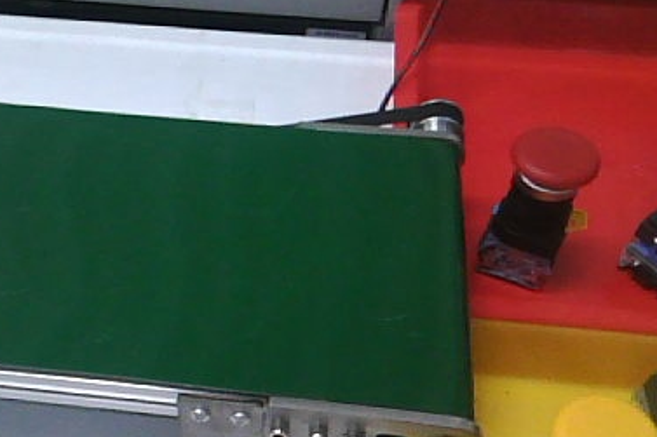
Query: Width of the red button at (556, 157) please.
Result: That'd be about 1.4 inches.
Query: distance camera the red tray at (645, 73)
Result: Close to 20.6 inches.
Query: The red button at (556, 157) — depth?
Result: About 14.9 inches from the camera.
